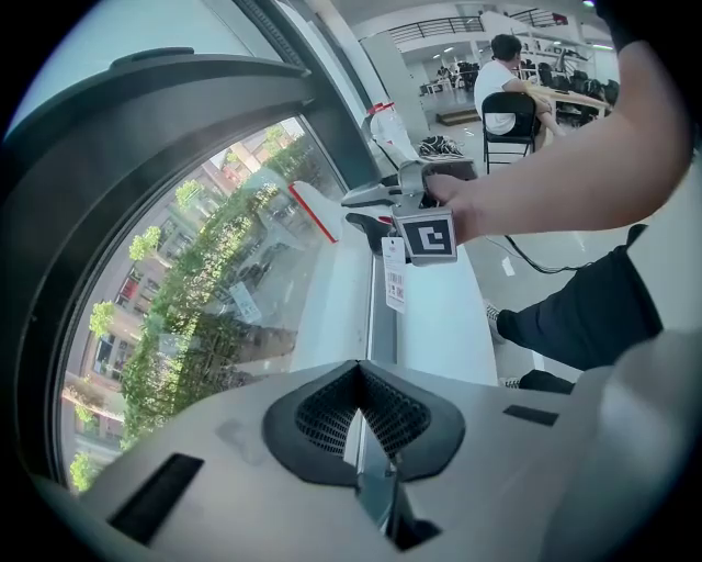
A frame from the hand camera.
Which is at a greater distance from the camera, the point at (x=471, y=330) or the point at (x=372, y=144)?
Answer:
The point at (x=372, y=144) is more distant.
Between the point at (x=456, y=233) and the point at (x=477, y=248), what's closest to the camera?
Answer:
That would be the point at (x=456, y=233).
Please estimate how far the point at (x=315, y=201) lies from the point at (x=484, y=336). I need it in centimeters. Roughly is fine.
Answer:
I'd say 57 centimeters.
